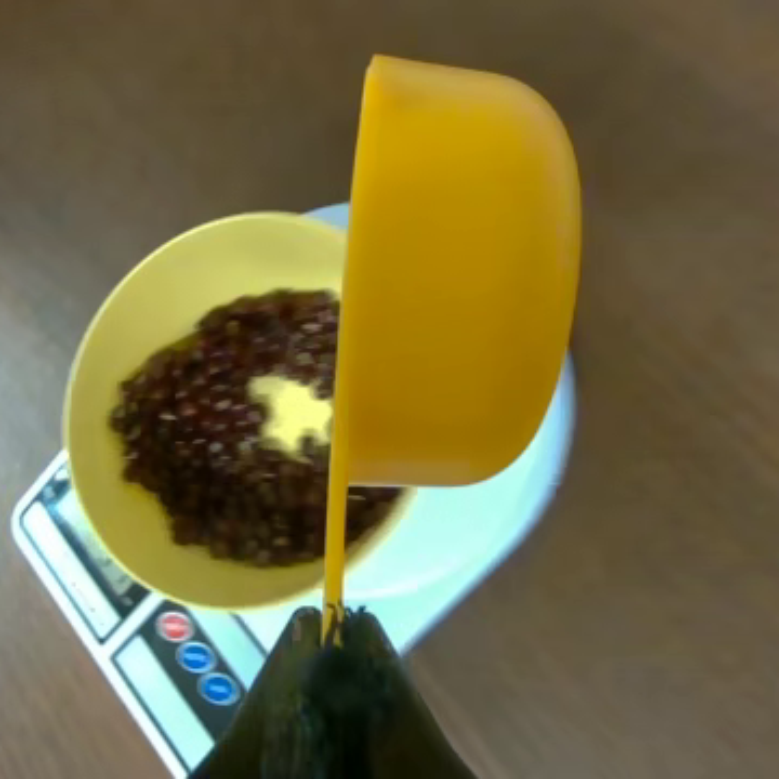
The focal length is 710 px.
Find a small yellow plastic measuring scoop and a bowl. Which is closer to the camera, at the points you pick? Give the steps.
Small yellow plastic measuring scoop: pixel (461, 269), depth ≈ 9.5 cm
Bowl: pixel (254, 252), depth ≈ 23.4 cm
Compare the depths: 9.5 < 23.4
Answer: small yellow plastic measuring scoop
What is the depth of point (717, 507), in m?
0.242
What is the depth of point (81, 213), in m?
0.346
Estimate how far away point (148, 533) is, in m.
0.220
